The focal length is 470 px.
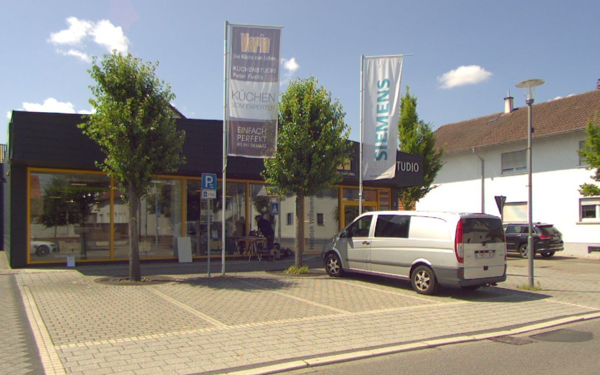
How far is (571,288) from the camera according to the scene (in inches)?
468

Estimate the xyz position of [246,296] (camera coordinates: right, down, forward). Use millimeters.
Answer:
(-1097, 2118, 9349)

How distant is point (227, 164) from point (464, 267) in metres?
8.47

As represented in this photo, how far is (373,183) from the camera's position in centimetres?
2156

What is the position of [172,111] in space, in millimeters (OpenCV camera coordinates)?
(-3355, -1896, 12210)

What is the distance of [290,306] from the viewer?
8.41 metres

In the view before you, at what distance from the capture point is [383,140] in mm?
15949

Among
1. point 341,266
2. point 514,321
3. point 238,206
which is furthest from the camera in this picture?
point 238,206

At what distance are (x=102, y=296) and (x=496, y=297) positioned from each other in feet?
26.8

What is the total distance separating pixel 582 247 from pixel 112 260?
23.9m

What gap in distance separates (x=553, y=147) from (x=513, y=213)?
4243mm

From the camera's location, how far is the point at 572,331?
7.40 metres

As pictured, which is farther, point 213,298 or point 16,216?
point 16,216

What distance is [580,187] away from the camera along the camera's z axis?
24.0 meters

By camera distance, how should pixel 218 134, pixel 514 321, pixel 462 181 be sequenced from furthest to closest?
1. pixel 462 181
2. pixel 218 134
3. pixel 514 321

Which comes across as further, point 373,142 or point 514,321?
point 373,142

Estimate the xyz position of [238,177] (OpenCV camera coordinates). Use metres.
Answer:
(-2.34, -0.38, 17.70)

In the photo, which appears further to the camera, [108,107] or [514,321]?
[108,107]

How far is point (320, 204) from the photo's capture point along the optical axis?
83.4 feet

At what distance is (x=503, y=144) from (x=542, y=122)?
92.7 inches

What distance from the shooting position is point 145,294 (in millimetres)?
8957

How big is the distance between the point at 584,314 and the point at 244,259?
10.0 m

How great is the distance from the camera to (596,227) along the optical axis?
25457mm
